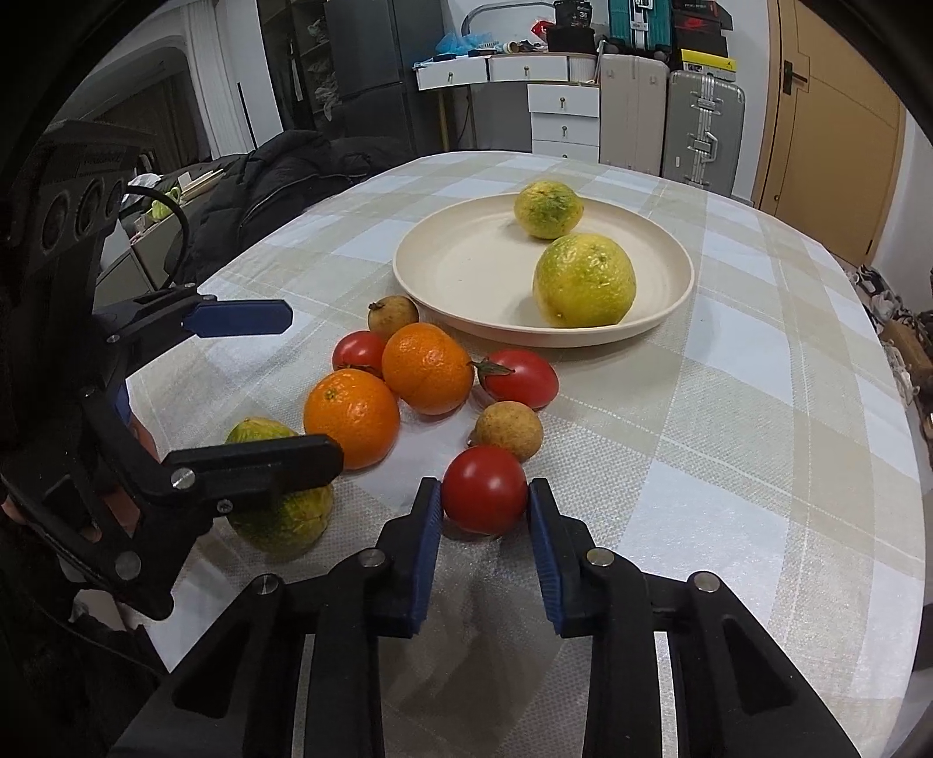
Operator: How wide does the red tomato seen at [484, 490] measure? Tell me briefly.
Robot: Around 1.1 inches, I'd say.
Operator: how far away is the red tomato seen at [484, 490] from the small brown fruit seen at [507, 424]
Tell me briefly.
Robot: 1.2 inches or so.
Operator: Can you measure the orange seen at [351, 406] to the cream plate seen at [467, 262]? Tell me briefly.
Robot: Roughly 6.6 inches.
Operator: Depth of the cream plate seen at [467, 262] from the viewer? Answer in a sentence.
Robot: It's roughly 9.9 inches from the lens.
